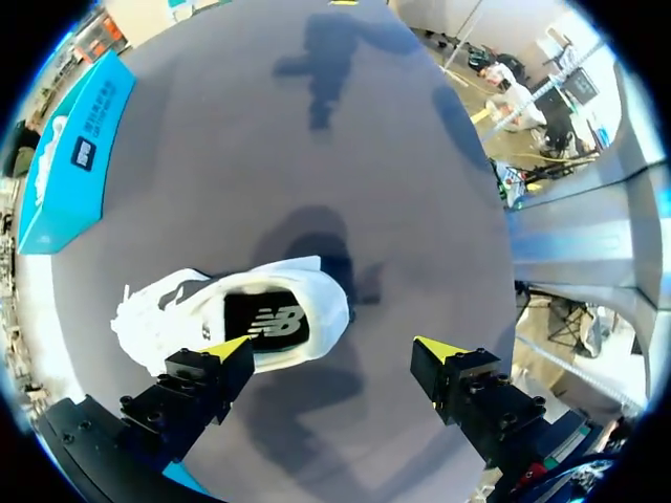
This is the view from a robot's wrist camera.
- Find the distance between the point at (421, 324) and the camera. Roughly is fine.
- ~10 in
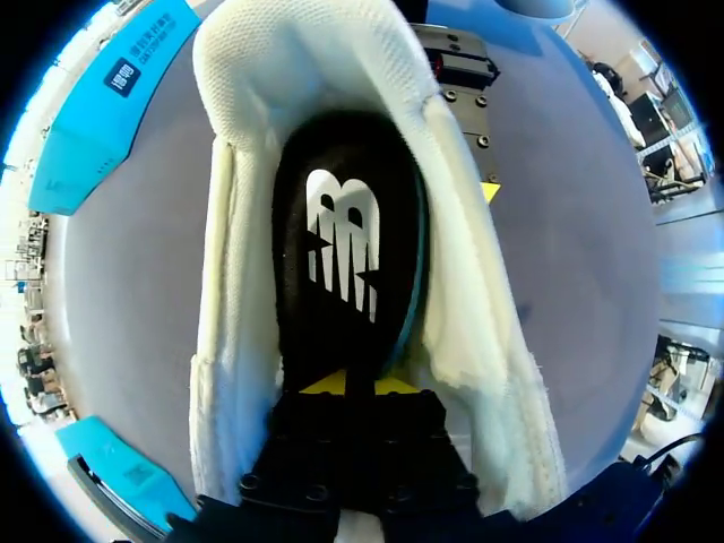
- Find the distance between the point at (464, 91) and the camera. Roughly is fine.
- ~3 in
